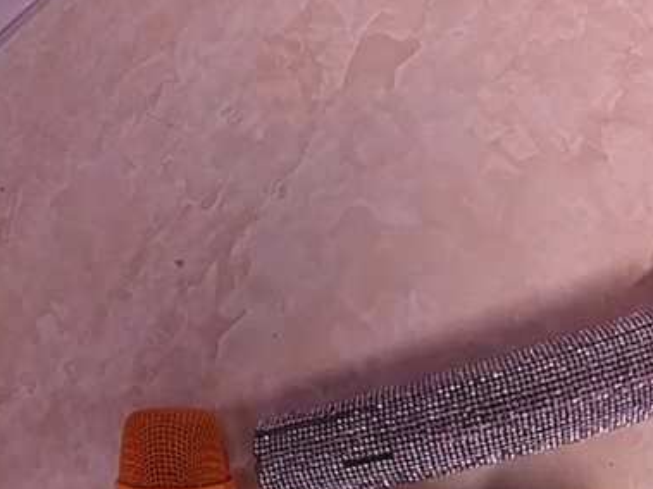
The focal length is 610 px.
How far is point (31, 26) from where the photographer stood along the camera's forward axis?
0.35m

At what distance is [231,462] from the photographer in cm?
25.3

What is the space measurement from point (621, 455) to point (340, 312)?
134 mm

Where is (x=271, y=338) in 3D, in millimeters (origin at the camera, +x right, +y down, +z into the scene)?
(-24, 41, 263)

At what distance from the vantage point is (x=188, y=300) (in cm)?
27.7

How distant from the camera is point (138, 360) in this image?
10.83 inches

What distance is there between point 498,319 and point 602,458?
0.241 feet

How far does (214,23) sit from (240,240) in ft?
0.41

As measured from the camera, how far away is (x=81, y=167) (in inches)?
12.19

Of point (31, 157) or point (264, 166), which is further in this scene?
point (31, 157)

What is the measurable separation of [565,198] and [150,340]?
0.20 metres

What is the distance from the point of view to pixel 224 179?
287 millimetres

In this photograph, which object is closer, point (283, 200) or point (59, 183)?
point (283, 200)

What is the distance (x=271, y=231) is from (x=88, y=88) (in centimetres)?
14.7

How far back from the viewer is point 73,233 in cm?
30.1

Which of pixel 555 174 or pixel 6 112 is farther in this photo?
pixel 6 112

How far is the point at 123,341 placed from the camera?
0.917ft

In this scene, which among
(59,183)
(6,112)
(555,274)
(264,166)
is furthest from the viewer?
(6,112)

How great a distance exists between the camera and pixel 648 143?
0.806 feet

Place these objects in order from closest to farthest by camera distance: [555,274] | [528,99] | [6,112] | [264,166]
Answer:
1. [555,274]
2. [528,99]
3. [264,166]
4. [6,112]

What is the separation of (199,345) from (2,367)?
4.78 inches

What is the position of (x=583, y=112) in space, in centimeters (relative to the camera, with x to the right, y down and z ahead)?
(11.6, -6.1, 25.6)

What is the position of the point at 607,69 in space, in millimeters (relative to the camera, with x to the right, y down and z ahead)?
(131, -84, 258)
